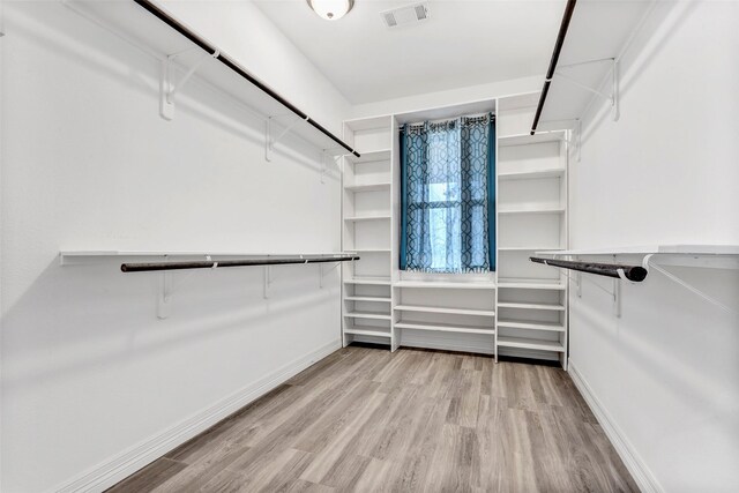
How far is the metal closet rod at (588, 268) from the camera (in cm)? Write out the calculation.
Edge pixels: (529, 260), (647, 271)
Real size: about 37.9 cm
Size in pixels = sqrt((647 - 529)^2 + (271 - 260)^2) = 119 px
Focal length: about 340 px
Depth = focal length * real size / size in pixels = 340 * 37.9 / 119 = 108.3 cm
